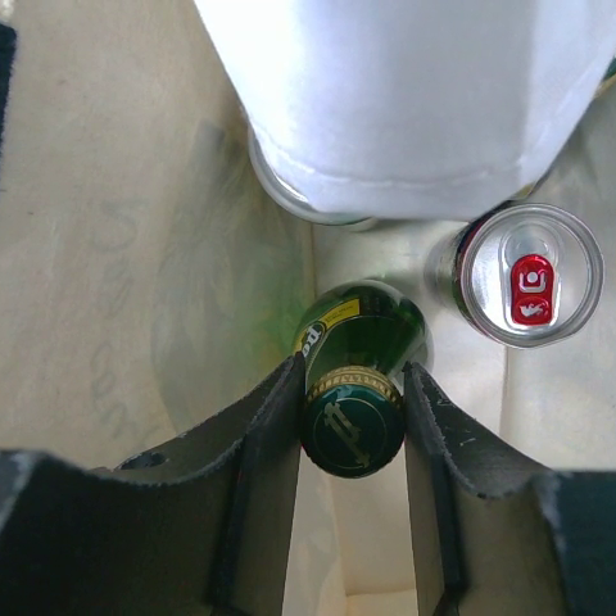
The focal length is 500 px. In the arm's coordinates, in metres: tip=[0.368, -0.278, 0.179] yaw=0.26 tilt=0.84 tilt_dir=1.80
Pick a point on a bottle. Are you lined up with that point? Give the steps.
Bottle: pixel (362, 330)
Spot straight below the gripper: (358, 353)
Error right in the picture ≈ 0.001 m
Error up in the picture ≈ 0.009 m
Picture right, in the arm's axes = (cos(yaw), sin(yaw)) = (cos(0.26), sin(0.26)) = (0.966, 0.257)
Picture up, in the arm's axes = (-sin(yaw), cos(yaw)) = (-0.257, 0.966)
Move = error right · picture right + error up · picture up = 0.001 · (0.966, 0.257) + 0.009 · (-0.257, 0.966) = (-0.001, 0.009) m
Target = tip + move = (0.368, -0.278) + (-0.001, 0.009) = (0.367, -0.269) m
Distance to move = √((-0.001)² + 0.009²) = 0.009 m
Lined up (within 0.02 m)? 0.009 < 0.02, so yes
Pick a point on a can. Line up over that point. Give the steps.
Can: pixel (520, 272)
Spot straight below the gripper: (358, 353)
Error right in the picture ≈ 0.057 m
Error up in the picture ≈ 0.031 m
Picture right, in the arm's axes = (cos(yaw), sin(yaw)) = (cos(0.26), sin(0.26)) = (0.966, 0.257)
Picture up, in the arm's axes = (-sin(yaw), cos(yaw)) = (-0.257, 0.966)
Move = error right · picture right + error up · picture up = 0.057 · (0.966, 0.257) + 0.031 · (-0.257, 0.966) = (0.047, 0.045) m
Target = tip + move = (0.368, -0.278) + (0.047, 0.045) = (0.415, -0.233) m
Distance to move = √(0.047² + 0.045²) = 0.065 m
Already lined up (within 0.02 m)? 0.065 ≥ 0.02, so no
